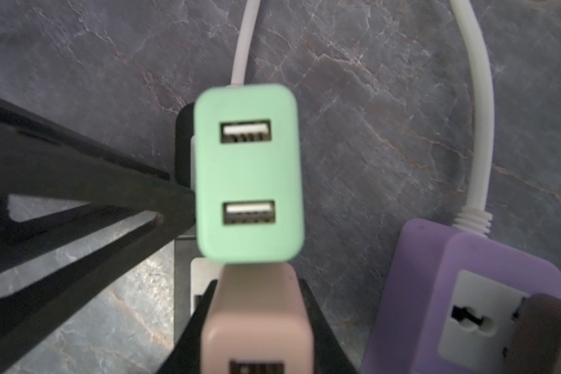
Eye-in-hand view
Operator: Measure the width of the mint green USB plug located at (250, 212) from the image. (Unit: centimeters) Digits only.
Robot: 2.5
